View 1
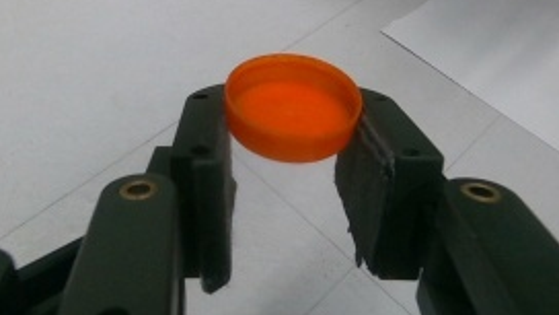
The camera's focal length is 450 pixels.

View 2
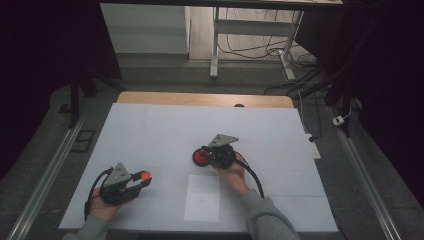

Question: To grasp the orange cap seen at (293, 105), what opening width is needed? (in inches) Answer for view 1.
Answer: 1.2 in, roughly.

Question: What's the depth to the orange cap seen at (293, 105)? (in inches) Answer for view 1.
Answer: 4.2 in or so.

